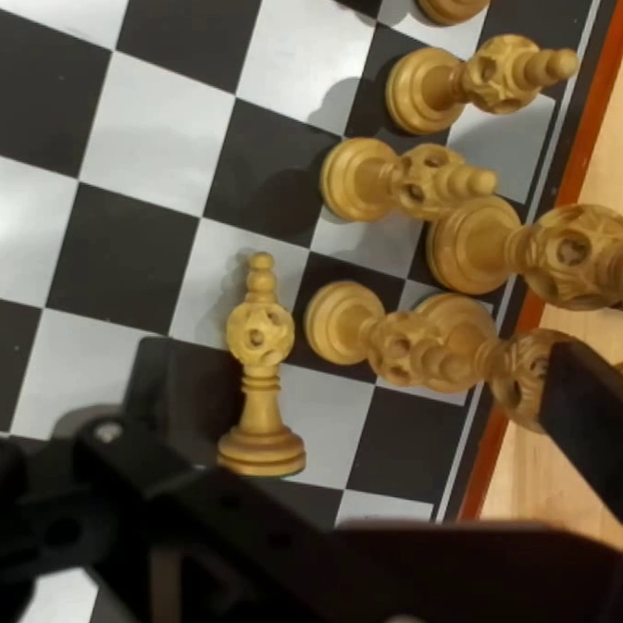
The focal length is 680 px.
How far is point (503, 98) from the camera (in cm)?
18.6
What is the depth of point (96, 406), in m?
0.21
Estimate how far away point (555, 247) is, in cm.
19.4
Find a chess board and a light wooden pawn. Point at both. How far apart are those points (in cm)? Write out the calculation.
Chess board: pixel (40, 126), depth ≈ 19.6 cm
Light wooden pawn: pixel (262, 450), depth ≈ 20.5 cm
Gap in the image plane ≈ 11.6 cm
Depth gap = 20.5 − 19.6 = 0.9 cm
Straight-line distance = √(gap in the image plane² + depth gap²) = √(11.6² + 0.9²) = 11.6 cm
